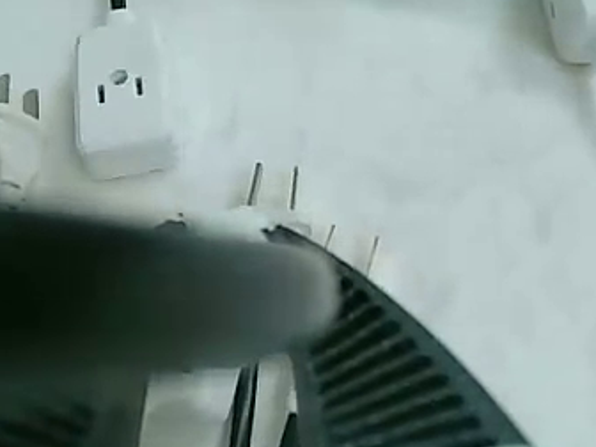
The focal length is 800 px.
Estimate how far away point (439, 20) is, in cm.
27.4
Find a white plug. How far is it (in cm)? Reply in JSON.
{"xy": [126, 137], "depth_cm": 23.7}
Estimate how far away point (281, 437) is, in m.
0.202
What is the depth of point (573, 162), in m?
0.240
